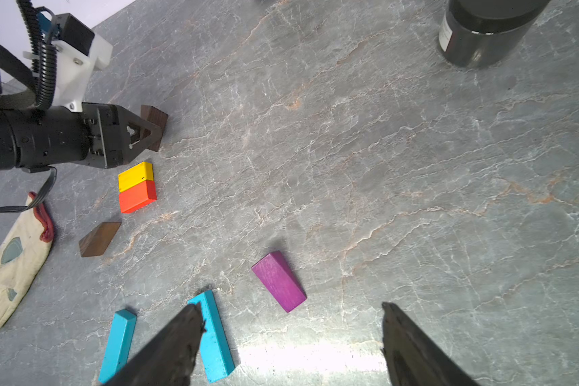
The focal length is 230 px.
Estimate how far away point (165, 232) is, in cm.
33.7
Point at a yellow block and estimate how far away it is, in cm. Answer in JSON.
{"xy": [141, 173], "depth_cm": 35.3}
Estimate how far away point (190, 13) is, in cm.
39.0
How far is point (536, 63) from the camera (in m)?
0.212
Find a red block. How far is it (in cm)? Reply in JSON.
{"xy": [138, 195], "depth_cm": 34.7}
